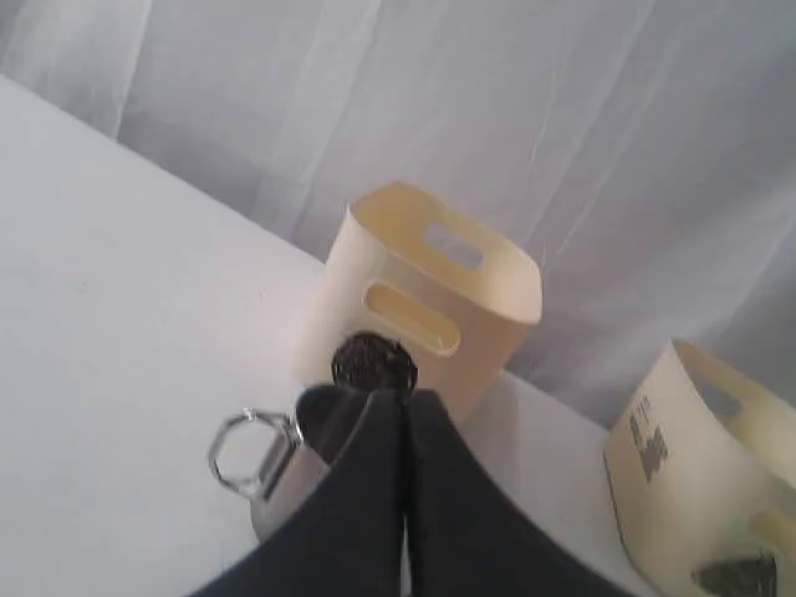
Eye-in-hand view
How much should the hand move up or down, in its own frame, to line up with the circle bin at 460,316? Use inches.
4.7 inches down
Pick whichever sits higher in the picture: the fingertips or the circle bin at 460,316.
the circle bin at 460,316
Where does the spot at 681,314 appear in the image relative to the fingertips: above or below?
above
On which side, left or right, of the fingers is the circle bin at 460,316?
right
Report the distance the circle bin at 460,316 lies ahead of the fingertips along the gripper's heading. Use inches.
12.3 inches
